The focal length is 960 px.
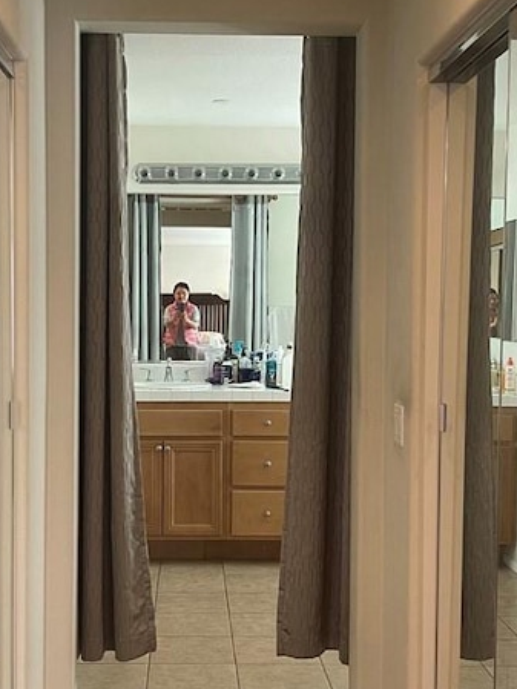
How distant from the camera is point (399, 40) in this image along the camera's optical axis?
109 inches

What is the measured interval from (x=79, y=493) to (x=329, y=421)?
2.83 feet

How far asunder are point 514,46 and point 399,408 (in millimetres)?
1110

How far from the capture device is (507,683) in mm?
2031

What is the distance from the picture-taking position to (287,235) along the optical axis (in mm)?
5859

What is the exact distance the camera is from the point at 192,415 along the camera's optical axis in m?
4.94

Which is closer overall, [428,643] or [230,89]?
[428,643]

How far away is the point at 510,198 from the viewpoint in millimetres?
2096

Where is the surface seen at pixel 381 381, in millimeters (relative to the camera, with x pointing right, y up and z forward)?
(377, -113, 2979)

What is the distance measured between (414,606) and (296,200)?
368 centimetres

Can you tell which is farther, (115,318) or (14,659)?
(115,318)

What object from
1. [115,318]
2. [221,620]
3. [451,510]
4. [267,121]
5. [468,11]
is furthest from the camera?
[267,121]

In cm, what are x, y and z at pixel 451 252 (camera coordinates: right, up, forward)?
(50, 24, 252)

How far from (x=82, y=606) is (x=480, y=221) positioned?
1.83 metres

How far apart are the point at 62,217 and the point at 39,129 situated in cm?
28

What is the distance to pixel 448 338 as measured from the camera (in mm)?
2534

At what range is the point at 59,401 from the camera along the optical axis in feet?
9.34

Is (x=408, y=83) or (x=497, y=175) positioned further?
(x=408, y=83)

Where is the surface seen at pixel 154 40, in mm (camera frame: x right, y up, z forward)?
(-454, 1321, 4140)

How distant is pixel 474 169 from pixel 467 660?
1.22 metres

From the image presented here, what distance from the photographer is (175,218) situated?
5.75m

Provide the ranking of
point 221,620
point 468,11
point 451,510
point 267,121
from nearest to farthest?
point 468,11 → point 451,510 → point 221,620 → point 267,121

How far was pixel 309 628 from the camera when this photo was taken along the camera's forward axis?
127 inches
